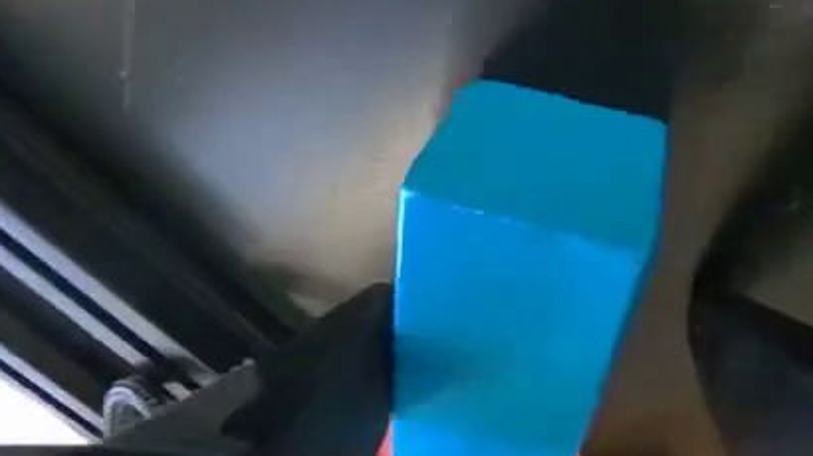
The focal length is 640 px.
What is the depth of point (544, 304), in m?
0.07
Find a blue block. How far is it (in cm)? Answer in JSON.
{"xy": [530, 193], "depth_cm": 7.1}
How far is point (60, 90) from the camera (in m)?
0.11
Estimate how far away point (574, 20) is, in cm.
8.3
